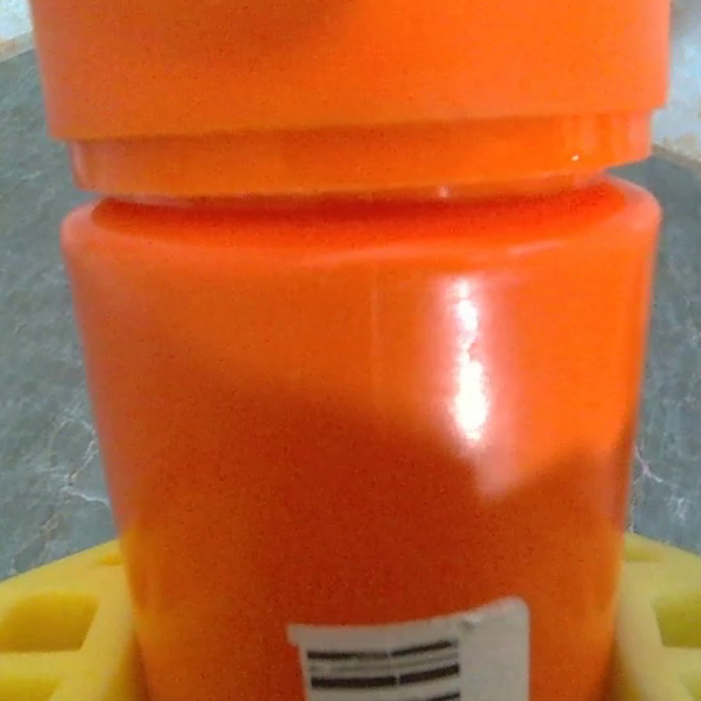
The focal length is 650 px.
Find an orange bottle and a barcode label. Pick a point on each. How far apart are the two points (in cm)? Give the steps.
Orange bottle: pixel (360, 266), depth ≈ 4.6 cm
Barcode label: pixel (465, 660), depth ≈ 5.7 cm
Gap in the image plane ≈ 3.5 cm
Depth gap = 5.7 − 4.6 = 1.1 cm
Straight-line distance = √(gap in the image plane² + depth gap²) = √(3.5² + 1.1²) = 3.7 cm
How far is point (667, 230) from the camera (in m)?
0.500
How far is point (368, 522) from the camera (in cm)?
5.2
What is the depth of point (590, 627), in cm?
6.2
